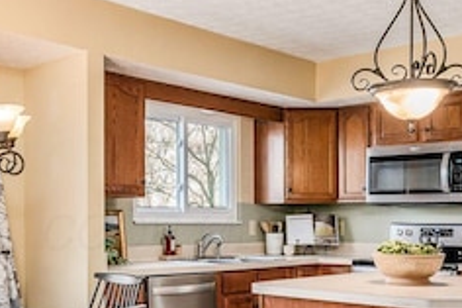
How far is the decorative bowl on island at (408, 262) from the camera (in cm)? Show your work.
Edges: (373, 257), (443, 264)
Real size ≈ 29.7 cm
Apparent size = √((443 − 373)² + (264 − 257)²) = 70 px
Focal length ≈ 690 px
Depth = focal length × real size ÷ apparent size = 690 × 29.7 ÷ 70 = 292.8 cm
